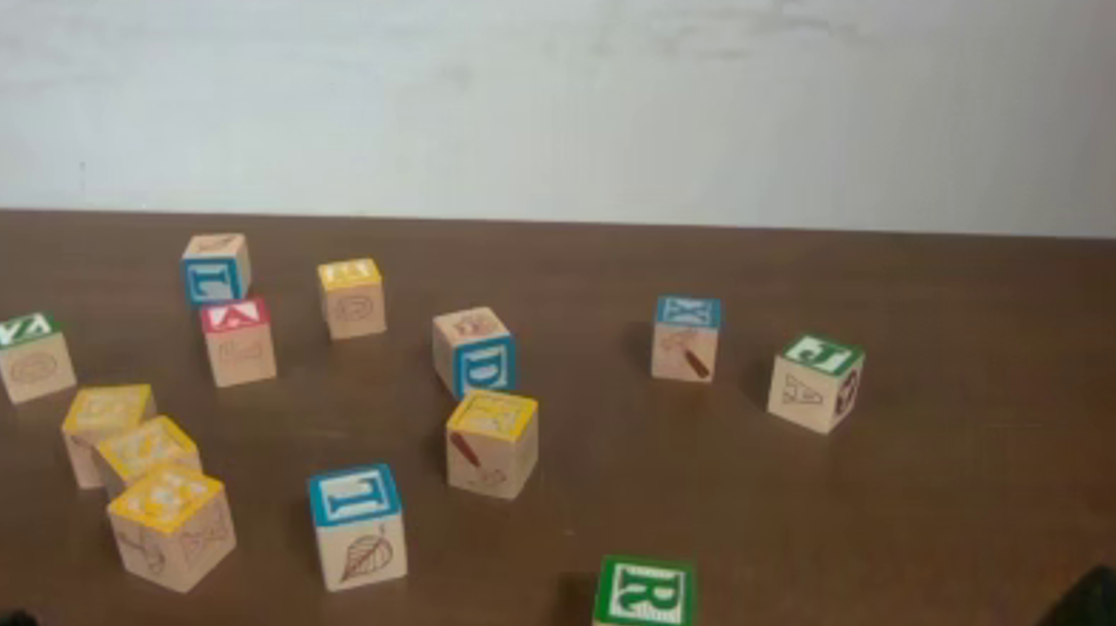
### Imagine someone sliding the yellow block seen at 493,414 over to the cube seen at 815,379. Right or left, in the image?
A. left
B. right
B.

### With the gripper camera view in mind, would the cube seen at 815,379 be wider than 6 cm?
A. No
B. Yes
A.

